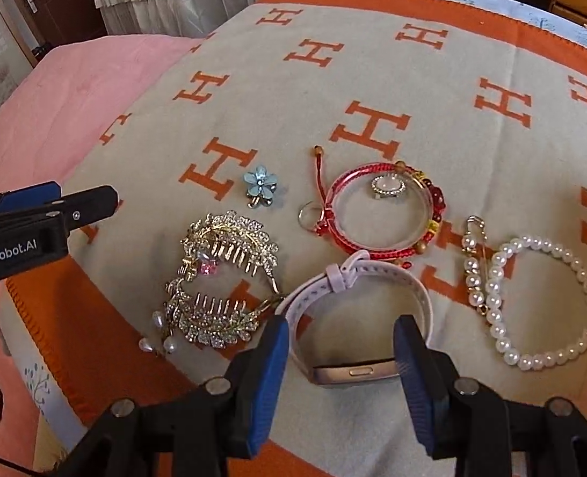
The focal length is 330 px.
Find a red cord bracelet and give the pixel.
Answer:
[383,211]

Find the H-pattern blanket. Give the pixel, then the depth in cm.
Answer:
(393,83), 22.6 cm

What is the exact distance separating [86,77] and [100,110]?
0.301 metres

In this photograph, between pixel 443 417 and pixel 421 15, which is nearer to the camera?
pixel 443 417

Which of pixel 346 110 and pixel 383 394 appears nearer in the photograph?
pixel 383 394

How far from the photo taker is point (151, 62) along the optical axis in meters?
0.630

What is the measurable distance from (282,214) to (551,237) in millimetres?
157

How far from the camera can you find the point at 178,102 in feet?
0.910

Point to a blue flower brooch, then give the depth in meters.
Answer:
[260,183], 0.188 meters

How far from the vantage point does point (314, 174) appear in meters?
0.198

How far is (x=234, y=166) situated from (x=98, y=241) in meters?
0.121

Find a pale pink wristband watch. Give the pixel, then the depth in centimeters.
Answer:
[359, 324], 15.0 centimeters

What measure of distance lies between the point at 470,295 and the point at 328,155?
12.0 centimetres

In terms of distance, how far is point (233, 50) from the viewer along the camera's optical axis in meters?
0.305

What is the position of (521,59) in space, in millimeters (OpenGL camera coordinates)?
(204, 169, -217)

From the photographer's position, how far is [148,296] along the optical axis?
0.186 m

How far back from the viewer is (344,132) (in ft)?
0.688

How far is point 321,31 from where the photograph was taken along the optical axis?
0.288m

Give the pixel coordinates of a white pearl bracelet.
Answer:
[549, 304]

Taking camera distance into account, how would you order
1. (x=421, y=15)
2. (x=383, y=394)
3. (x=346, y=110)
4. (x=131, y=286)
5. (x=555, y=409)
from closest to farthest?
(x=555, y=409), (x=383, y=394), (x=131, y=286), (x=346, y=110), (x=421, y=15)

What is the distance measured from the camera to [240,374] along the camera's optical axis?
88 mm

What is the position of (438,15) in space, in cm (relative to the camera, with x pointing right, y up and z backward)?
(14.8, 24.6, -27.2)
